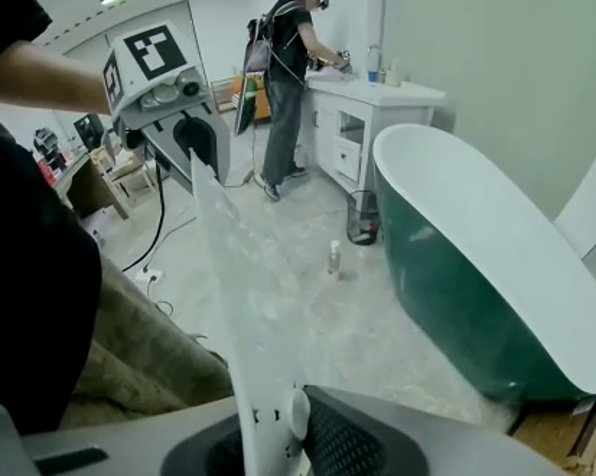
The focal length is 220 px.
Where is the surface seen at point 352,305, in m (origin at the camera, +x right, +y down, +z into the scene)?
(0.290, 0.346, 1.083)

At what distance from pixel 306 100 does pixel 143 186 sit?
184.1 cm

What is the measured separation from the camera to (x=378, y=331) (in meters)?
0.972

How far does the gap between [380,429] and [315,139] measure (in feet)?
6.016

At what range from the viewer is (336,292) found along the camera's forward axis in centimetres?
114.7

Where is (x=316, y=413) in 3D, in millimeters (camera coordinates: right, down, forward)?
(9, 80, 80)

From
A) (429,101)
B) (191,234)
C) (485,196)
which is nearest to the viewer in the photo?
(485,196)

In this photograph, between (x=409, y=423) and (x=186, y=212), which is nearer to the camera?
(x=409, y=423)

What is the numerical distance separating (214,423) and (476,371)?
44.03 inches

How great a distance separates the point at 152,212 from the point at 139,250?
452 millimetres

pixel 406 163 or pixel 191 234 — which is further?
pixel 191 234

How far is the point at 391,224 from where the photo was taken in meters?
0.827

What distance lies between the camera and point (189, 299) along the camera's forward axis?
1.157 metres

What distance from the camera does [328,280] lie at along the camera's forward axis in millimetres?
1205

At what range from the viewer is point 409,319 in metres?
0.999

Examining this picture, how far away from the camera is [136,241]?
1.536 meters

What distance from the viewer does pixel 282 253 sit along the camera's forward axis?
136.6cm
